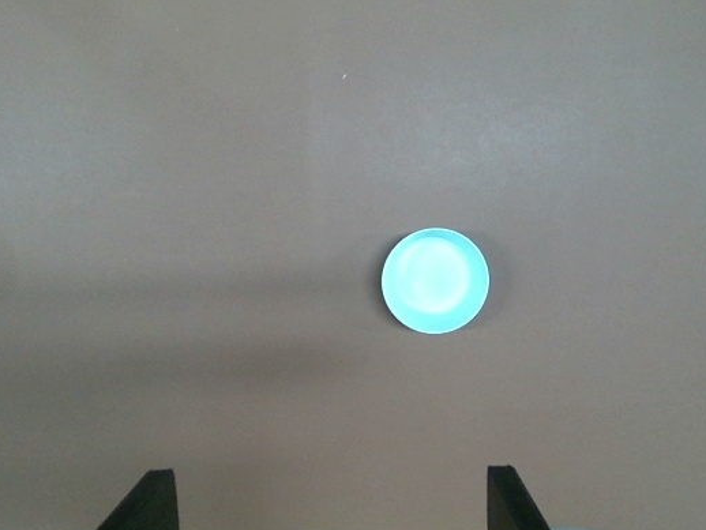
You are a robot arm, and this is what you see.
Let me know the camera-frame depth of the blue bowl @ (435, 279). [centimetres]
62.4 centimetres.
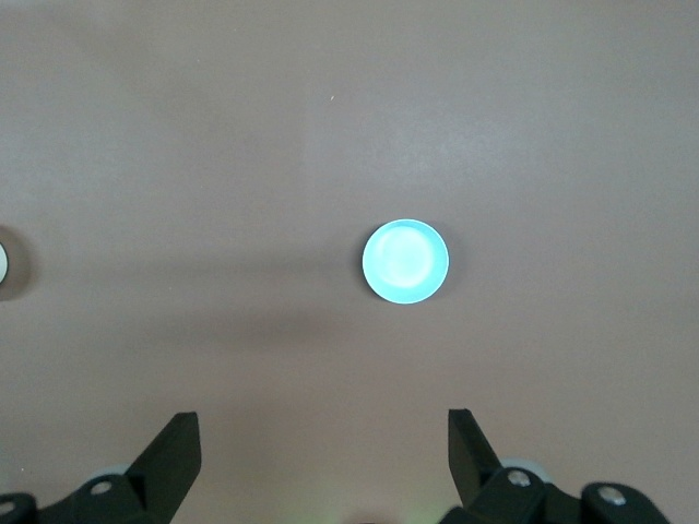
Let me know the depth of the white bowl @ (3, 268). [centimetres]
64.7 centimetres.
